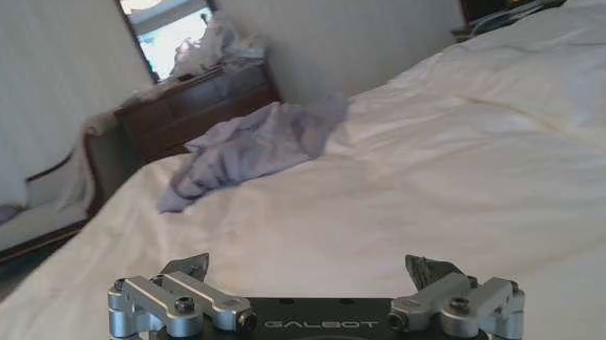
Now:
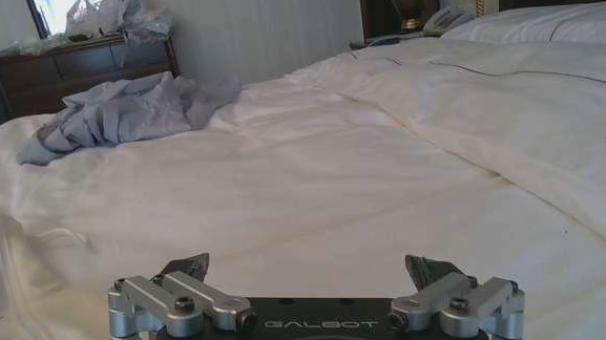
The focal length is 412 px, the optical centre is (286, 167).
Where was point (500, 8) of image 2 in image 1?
out of view
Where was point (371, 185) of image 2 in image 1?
[539, 215]
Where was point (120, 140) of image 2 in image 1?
[242, 178]
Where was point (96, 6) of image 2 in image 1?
[196, 45]
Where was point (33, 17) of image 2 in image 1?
[144, 64]
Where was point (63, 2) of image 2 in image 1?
[168, 45]
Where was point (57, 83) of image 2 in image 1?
[173, 121]
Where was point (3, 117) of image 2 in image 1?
[135, 162]
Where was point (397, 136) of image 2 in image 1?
[552, 145]
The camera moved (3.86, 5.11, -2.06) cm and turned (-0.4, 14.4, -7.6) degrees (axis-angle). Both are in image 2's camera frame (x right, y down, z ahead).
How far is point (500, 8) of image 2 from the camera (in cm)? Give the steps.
In image 1: out of view, so can't triangulate
Depth by eye ≈ 178.6 cm
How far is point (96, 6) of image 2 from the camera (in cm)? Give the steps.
In image 1: (196, 45)
Lens distortion: small
With the camera's turn undone = (196, 45) rotated by (0.4, -14.4, 7.6) degrees = (98, 12)
Parallax in y = 12 - 6 = 6 px, too small to triangulate
Depth by eye ≈ 274.2 cm
